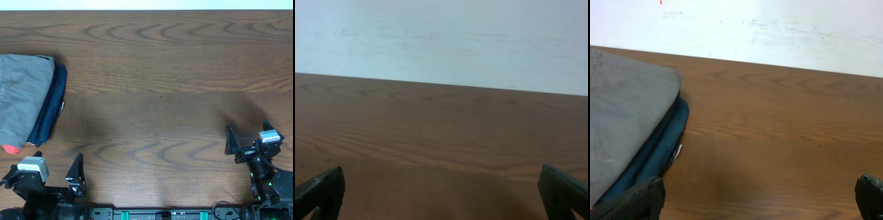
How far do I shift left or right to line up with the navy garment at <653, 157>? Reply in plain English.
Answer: For the navy garment at <653, 157>: 18.9 cm left.
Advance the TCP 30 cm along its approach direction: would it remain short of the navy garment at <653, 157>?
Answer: no
